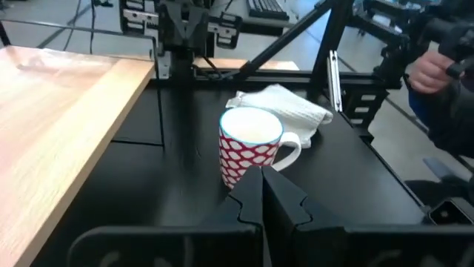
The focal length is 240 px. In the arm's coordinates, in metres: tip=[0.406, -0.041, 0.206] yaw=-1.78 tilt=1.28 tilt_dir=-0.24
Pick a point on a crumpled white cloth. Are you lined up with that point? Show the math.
Crumpled white cloth: pixel (285, 104)
Going straight down, the gripper lands: below the picture
Error right in the picture: about 0.099 m
Error up in the picture: about 0.351 m
Picture right, in the arm's axes = (cos(yaw), sin(yaw)) = (cos(-1.78), sin(-1.78)) = (-0.208, -0.978)
Picture up, in the arm's axes = (-sin(yaw), cos(yaw)) = (0.978, -0.208)
Move = error right * picture right + error up * picture up = 0.099 * (-0.208, -0.978) + 0.351 * (0.978, -0.208) = (0.323, -0.170) m
Goal = tip + move = (0.406, -0.041) + (0.323, -0.170) = (0.729, -0.211) m
Distance to move = sqrt(0.323^2 + (-0.170)^2) = 0.365 m
Lined up (within 0.02 m)? 0.365 >= 0.02, so no
